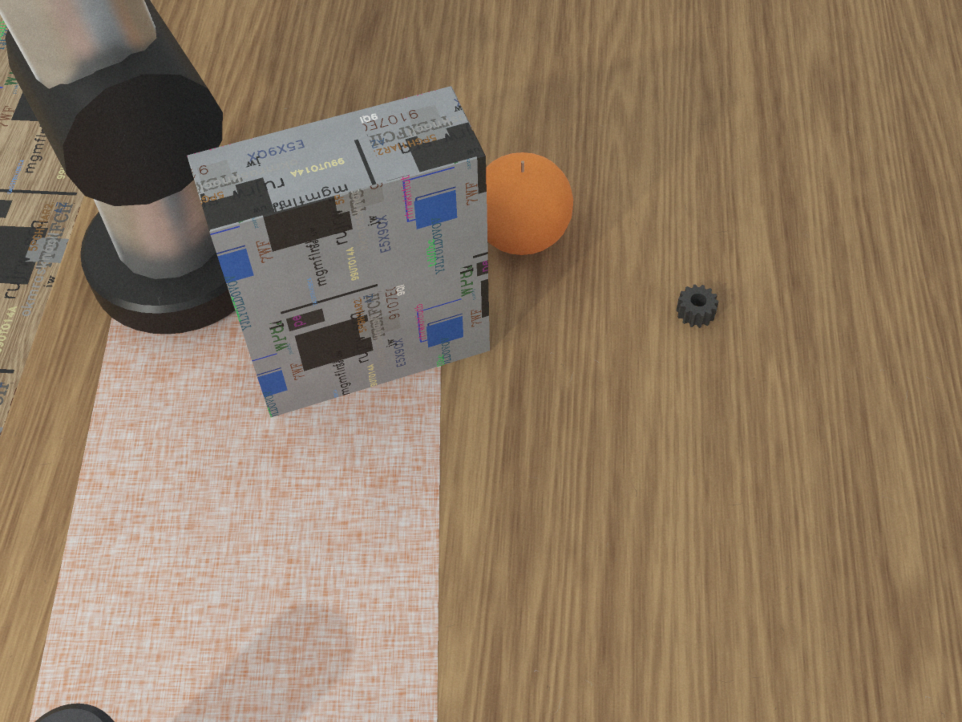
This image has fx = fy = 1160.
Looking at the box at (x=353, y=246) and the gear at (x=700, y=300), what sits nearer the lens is the box.
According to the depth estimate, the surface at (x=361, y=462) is 822 mm from the camera.
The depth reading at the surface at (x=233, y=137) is 1001 mm.
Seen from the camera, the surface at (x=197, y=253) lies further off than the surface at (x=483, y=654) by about 122 mm.
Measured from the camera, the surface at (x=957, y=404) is 840 mm away.
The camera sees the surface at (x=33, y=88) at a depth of 734 mm.
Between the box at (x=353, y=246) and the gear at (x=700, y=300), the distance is 298 mm.
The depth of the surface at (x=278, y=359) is 790 mm.
